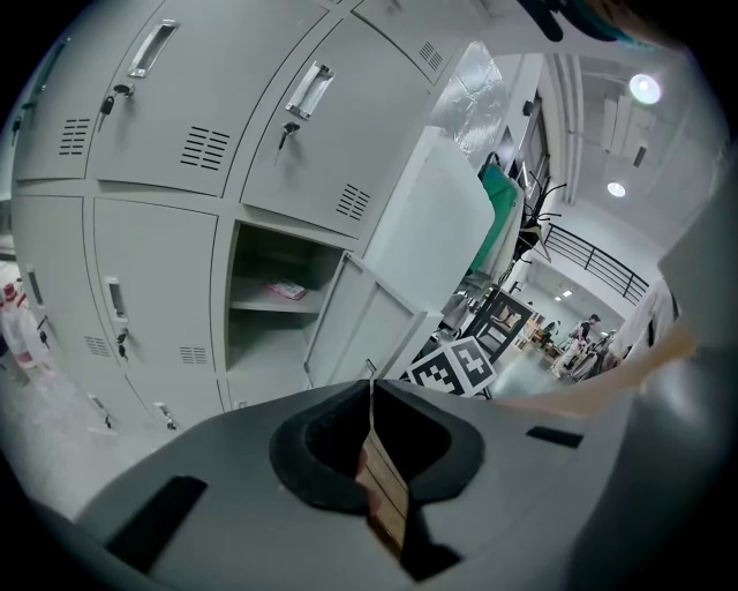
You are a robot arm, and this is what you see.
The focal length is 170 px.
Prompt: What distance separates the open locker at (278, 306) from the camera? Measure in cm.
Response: The open locker at (278, 306) sits about 44.4 centimetres away.

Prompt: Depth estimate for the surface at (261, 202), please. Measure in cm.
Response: Looks like 24.6 centimetres.

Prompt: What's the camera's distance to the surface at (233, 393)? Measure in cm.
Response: Close to 43.3 centimetres.

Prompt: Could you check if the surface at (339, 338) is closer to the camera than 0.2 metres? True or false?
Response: False.

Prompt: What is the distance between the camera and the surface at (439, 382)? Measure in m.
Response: The surface at (439, 382) sits about 0.176 metres away.

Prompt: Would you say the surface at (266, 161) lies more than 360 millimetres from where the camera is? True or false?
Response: False.

